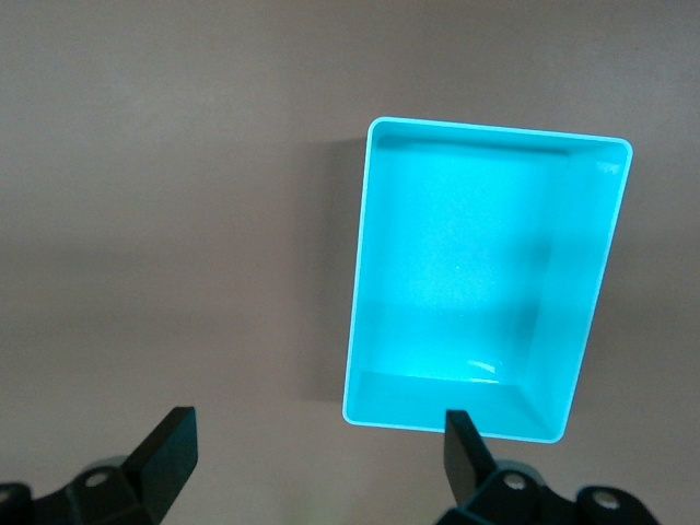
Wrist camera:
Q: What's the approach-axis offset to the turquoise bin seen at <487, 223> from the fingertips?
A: 302 mm
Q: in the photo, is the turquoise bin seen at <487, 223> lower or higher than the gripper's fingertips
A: higher
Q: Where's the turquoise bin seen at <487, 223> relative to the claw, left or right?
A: right
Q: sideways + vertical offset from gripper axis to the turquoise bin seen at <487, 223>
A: right 159 mm; up 69 mm
